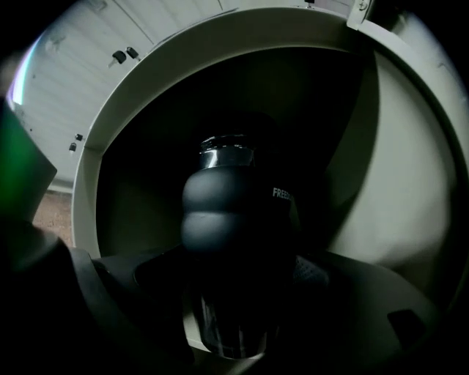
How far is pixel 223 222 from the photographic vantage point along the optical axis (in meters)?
0.07

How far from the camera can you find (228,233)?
2.70 inches

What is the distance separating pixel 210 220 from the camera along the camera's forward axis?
7.4 cm

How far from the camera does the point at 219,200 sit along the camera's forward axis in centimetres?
7.2

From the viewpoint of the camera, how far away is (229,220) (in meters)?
0.07

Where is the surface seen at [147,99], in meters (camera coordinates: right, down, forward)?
(-0.060, -0.061, 0.051)

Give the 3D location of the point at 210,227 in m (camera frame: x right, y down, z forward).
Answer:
(-0.018, 0.027, 0.073)

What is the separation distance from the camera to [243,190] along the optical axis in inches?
2.77

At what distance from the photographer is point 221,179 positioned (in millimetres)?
73

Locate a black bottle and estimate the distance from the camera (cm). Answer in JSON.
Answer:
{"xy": [234, 220], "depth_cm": 7.0}

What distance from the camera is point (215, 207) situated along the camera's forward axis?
0.07 meters

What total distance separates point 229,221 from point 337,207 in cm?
17.5
